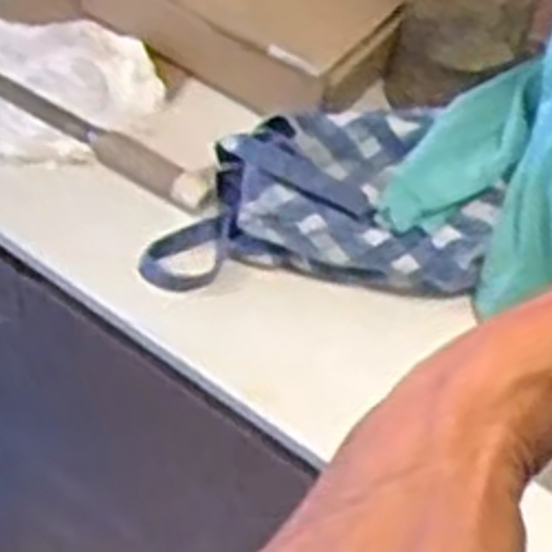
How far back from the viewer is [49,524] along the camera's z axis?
154.6 centimetres

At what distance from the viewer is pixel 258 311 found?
43.20 inches

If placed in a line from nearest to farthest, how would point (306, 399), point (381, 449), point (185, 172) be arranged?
1. point (381, 449)
2. point (306, 399)
3. point (185, 172)

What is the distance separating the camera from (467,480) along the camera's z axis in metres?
0.325

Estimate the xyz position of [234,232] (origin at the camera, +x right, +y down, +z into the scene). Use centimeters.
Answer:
(-3.4, -3.6, 113.1)

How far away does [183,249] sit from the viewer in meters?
1.129

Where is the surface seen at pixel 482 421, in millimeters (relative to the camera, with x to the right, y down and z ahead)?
(49, 35, 335)

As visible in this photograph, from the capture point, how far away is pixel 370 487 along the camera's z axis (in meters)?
0.329

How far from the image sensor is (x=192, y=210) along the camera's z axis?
1161mm

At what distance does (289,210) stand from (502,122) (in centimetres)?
19.1

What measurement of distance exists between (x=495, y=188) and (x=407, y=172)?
0.230ft

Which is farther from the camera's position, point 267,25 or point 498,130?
point 267,25

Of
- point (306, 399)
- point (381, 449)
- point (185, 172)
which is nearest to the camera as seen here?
point (381, 449)

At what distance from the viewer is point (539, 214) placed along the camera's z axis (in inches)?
41.39

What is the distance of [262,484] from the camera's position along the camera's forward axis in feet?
3.808

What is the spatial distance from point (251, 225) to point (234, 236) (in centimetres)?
4.5

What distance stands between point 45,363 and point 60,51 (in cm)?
29.1

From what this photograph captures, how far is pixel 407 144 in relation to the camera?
1.121m

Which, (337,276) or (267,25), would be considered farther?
(267,25)

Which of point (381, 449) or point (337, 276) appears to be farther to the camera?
point (337, 276)

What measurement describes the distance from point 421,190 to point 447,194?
0.068 feet

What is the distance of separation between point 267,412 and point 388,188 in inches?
8.01

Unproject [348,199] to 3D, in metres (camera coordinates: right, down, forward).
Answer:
(0.057, -0.060, 1.077)
